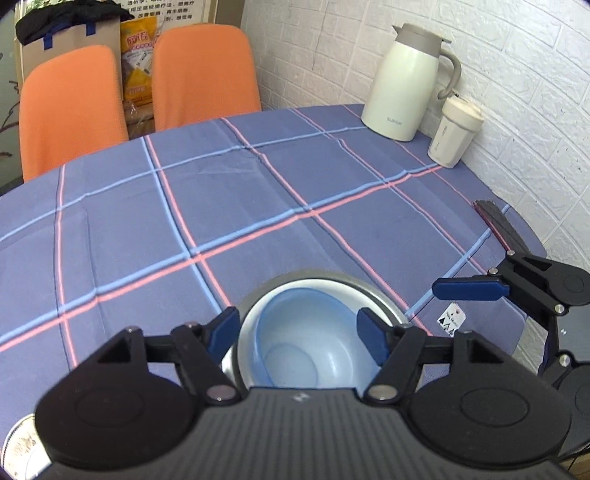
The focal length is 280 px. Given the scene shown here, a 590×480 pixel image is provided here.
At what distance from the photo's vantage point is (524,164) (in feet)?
1.34

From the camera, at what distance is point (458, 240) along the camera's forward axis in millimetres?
355

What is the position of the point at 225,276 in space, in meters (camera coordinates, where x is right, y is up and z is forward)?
(-0.073, -0.029, 0.247)

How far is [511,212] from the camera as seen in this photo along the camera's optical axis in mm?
450

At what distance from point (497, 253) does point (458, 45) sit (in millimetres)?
451

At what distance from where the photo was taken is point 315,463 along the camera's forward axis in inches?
1.49

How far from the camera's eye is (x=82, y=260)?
21.6cm

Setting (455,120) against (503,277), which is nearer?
(503,277)

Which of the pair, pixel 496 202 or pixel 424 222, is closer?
pixel 424 222

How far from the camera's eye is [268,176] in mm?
356

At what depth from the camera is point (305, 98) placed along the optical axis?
0.85 meters

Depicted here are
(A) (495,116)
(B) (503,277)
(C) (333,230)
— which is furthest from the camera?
(A) (495,116)

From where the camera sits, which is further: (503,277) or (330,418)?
(503,277)

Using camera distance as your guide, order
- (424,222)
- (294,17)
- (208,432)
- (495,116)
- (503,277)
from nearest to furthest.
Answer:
1. (208,432)
2. (503,277)
3. (424,222)
4. (495,116)
5. (294,17)

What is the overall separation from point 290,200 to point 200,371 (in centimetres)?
28.2

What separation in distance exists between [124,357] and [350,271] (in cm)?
23.2

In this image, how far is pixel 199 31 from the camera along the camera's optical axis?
62.0 centimetres

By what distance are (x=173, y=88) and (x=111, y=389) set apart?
87.3 cm

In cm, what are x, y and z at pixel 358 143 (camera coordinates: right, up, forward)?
(10.0, 18.8, 47.7)

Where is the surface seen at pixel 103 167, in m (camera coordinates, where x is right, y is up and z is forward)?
(-0.293, 0.113, 0.309)

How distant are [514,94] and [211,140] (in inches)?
22.96

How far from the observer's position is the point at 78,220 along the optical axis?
24.5 centimetres

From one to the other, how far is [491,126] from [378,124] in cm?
25.1
